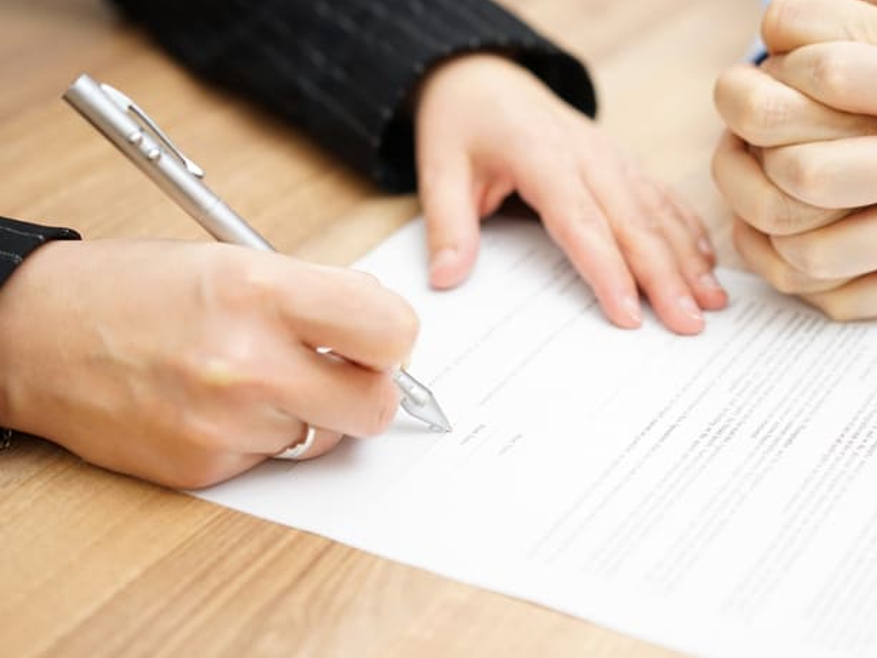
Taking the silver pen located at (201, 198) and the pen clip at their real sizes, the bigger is the silver pen.
